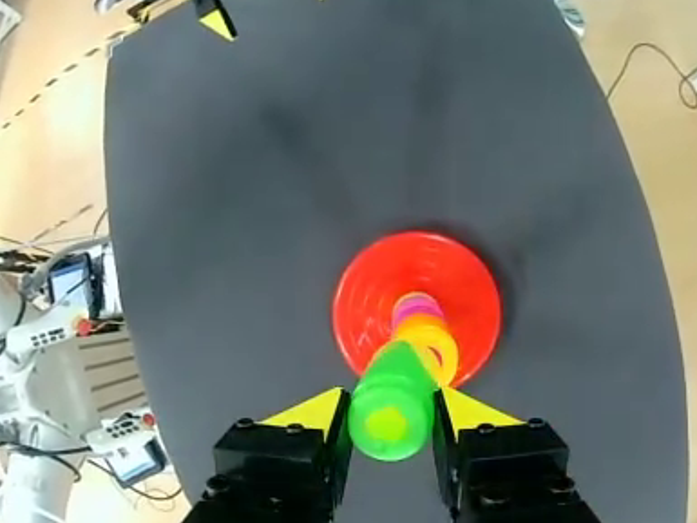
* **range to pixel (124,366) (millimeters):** 641
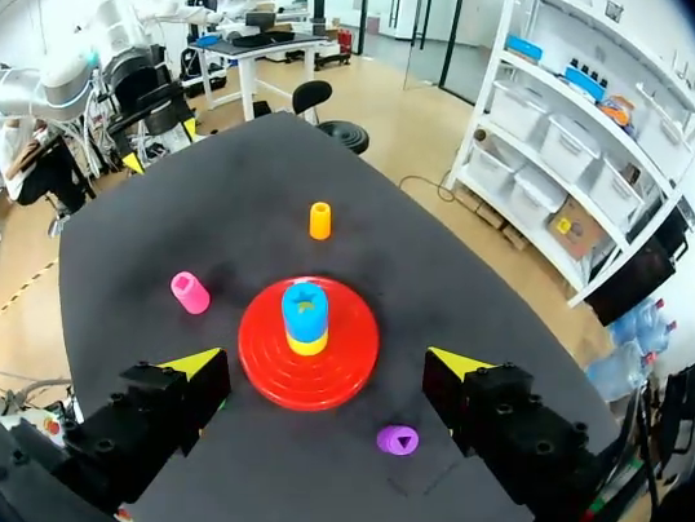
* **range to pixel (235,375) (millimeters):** 295
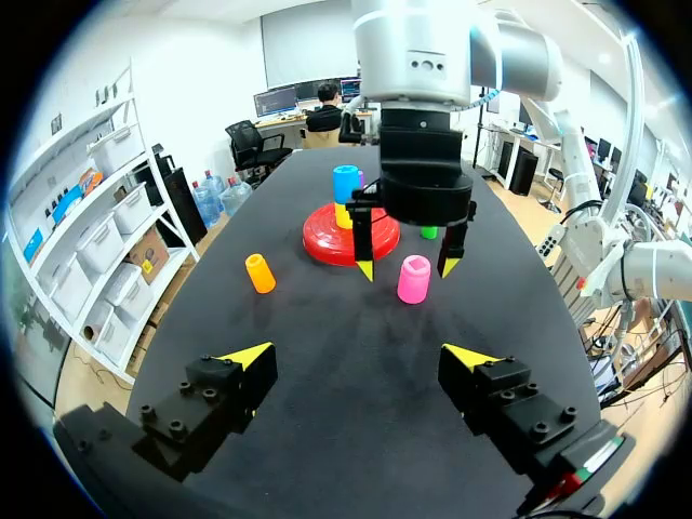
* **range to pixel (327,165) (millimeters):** 696
